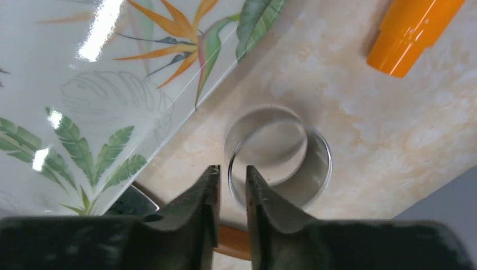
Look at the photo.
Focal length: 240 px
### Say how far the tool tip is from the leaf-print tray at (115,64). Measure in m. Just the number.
0.098

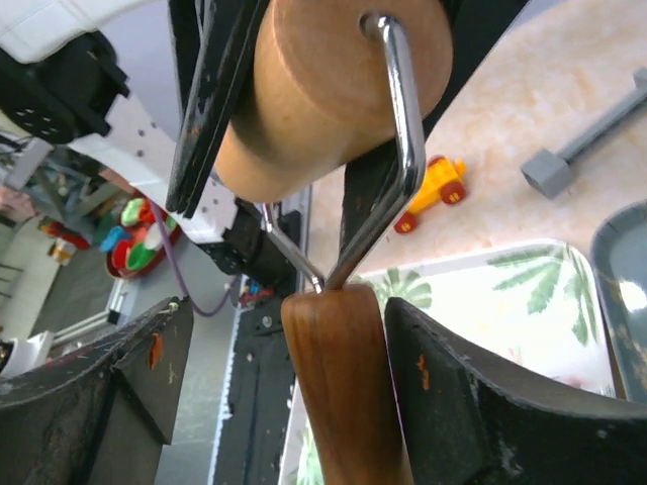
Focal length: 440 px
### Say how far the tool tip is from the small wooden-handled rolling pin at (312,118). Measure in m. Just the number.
0.077

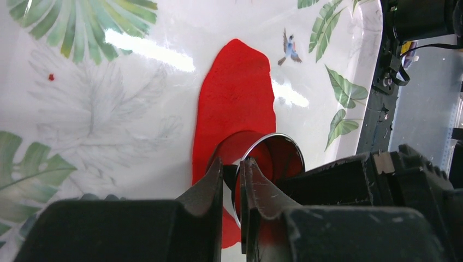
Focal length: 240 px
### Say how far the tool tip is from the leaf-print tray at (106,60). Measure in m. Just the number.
0.092

